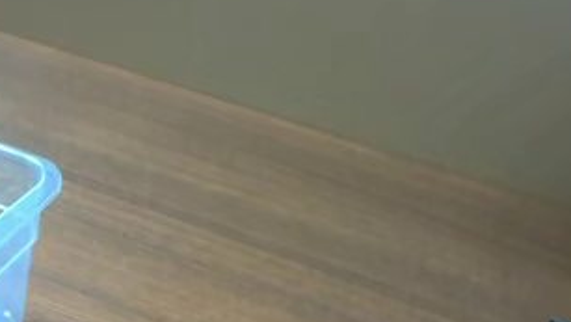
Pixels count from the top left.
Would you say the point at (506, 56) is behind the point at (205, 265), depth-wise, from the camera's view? Yes.
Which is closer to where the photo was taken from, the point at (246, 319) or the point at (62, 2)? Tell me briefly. The point at (246, 319) is nearer.
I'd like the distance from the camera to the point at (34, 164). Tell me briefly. Its depth is about 11.5 inches.
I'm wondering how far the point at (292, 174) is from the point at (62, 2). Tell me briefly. Close to 12.9 inches.
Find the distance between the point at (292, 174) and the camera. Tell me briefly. It's about 21.6 inches away.
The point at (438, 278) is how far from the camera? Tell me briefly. Somewhere near 18.3 inches.
